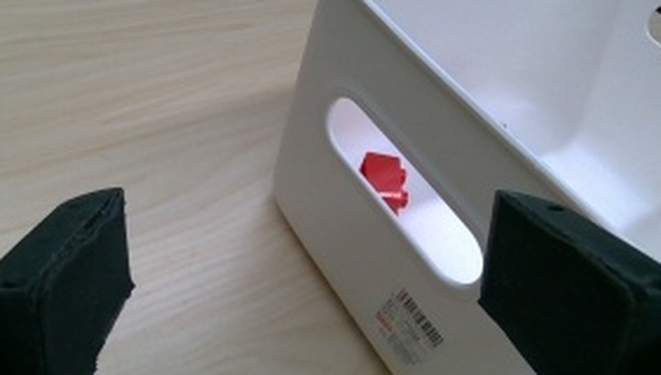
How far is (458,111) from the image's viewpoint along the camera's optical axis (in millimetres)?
153

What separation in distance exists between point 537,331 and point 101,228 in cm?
7.3

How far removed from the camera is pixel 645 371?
7.0cm

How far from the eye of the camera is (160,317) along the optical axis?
0.233 meters

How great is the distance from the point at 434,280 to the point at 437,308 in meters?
0.012

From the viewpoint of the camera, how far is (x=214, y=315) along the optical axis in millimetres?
242

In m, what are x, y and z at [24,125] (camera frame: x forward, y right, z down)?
(0.277, -0.180, -0.037)

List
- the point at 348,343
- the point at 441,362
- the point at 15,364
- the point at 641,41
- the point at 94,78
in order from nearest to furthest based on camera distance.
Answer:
the point at 15,364 → the point at 441,362 → the point at 348,343 → the point at 94,78 → the point at 641,41

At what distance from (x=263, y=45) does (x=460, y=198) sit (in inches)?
10.29

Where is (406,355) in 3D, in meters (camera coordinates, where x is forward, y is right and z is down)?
(0.220, 0.032, 0.071)

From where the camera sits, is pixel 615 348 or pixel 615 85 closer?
pixel 615 348

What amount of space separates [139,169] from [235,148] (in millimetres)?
61

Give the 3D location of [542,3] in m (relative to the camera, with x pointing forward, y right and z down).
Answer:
(0.340, 0.131, -0.116)

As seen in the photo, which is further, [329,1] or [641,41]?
[641,41]

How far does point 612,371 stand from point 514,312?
2.1 centimetres

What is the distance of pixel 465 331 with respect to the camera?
0.612 ft

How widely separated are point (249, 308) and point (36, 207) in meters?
0.124

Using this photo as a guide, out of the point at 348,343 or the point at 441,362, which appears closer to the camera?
the point at 441,362

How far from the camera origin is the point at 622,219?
14.22 inches

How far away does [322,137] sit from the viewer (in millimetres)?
217

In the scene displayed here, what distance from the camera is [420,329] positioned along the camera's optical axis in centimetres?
20.5

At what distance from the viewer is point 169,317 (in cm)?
23.4

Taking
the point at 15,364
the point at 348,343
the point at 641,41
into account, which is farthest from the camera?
the point at 641,41
